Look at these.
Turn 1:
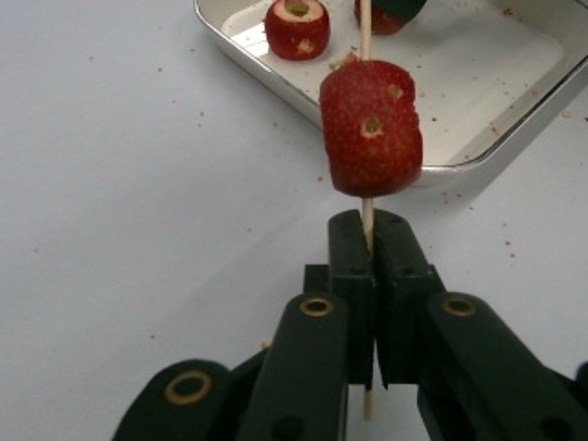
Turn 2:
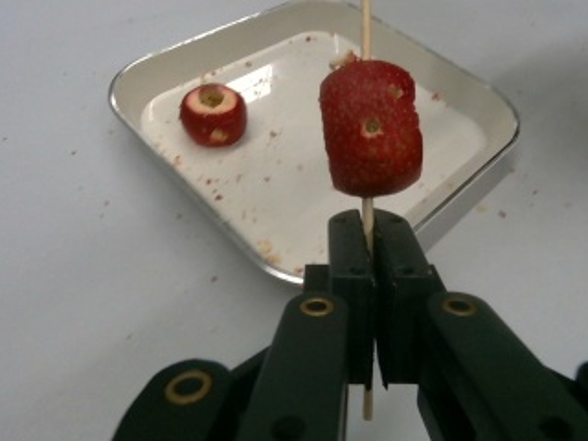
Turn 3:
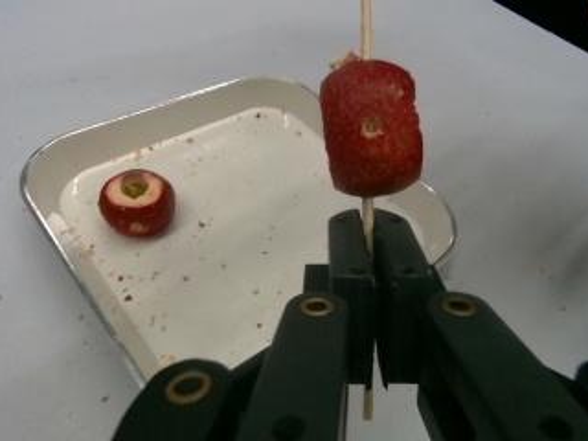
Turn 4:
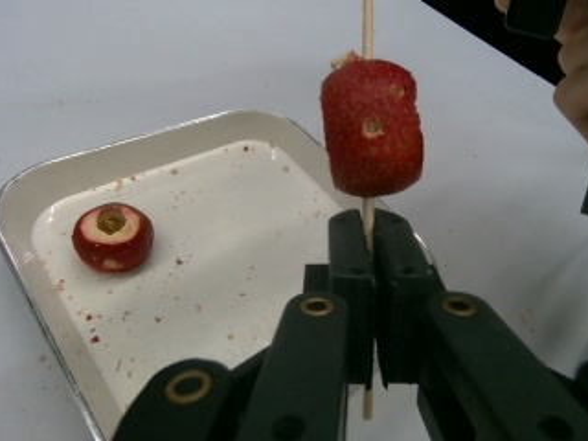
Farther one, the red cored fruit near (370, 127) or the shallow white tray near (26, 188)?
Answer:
the shallow white tray
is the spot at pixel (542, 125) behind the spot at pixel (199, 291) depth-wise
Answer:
yes
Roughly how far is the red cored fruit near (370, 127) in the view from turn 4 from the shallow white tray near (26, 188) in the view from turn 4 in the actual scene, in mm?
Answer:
~164 mm
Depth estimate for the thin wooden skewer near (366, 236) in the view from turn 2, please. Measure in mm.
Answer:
~87 mm
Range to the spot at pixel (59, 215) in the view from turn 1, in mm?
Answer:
~142 mm
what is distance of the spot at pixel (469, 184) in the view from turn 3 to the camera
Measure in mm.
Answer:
~229 mm
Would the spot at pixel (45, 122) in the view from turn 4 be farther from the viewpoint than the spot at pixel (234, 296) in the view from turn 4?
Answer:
yes
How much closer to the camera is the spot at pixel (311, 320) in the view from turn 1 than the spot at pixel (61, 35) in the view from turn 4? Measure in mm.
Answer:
216 mm
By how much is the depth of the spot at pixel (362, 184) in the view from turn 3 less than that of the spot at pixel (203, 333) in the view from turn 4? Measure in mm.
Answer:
84 mm
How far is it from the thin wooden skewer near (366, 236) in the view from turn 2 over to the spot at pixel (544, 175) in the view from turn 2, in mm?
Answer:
~149 mm
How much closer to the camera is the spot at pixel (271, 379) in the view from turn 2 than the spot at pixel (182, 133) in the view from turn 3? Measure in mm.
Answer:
164 mm
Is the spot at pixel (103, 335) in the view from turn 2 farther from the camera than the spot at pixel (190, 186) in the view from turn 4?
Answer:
no
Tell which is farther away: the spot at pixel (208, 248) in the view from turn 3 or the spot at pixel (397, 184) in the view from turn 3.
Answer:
the spot at pixel (208, 248) in the view from turn 3
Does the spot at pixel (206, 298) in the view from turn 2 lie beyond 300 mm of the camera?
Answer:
no
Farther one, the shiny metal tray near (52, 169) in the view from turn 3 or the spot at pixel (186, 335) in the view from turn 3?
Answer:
the shiny metal tray near (52, 169) in the view from turn 3
